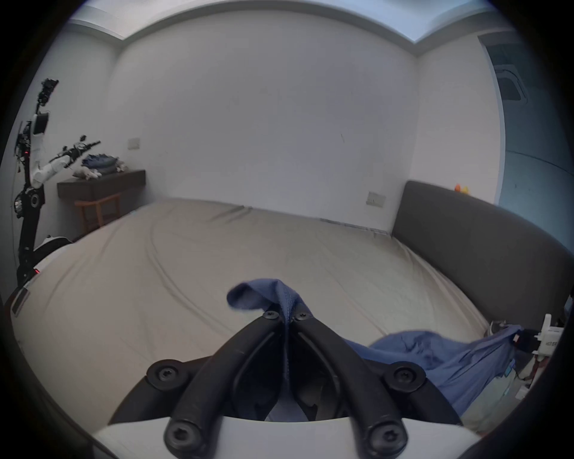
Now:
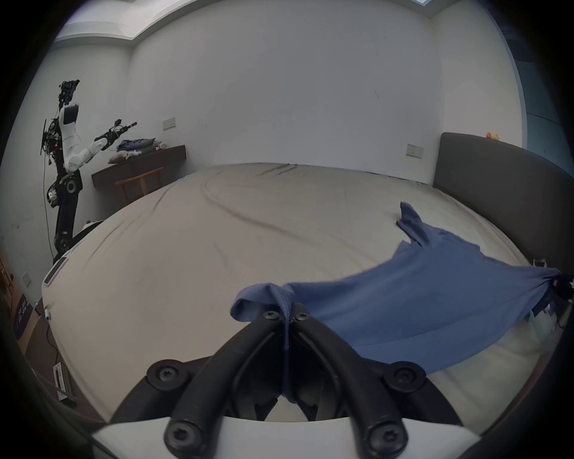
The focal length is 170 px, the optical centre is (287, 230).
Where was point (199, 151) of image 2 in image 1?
[158, 179]
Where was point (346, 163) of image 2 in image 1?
[302, 210]
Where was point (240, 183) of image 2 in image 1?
[184, 234]
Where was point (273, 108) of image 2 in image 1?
[234, 145]
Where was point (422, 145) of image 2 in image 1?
[385, 194]
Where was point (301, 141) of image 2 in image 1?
[257, 184]
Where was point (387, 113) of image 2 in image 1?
[352, 160]
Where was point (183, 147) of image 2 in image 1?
[143, 172]
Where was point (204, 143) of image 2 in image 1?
[164, 172]
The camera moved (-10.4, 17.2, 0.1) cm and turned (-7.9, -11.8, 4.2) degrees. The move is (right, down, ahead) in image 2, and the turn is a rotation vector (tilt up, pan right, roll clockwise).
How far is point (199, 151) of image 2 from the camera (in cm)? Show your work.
Match in image 1: (158, 179)
Lens distortion: too large to triangulate
Depth ≈ 127.5 cm
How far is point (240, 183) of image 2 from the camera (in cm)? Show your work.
Match in image 1: (184, 234)
Lens distortion: too large to triangulate
Depth ≈ 78.7 cm
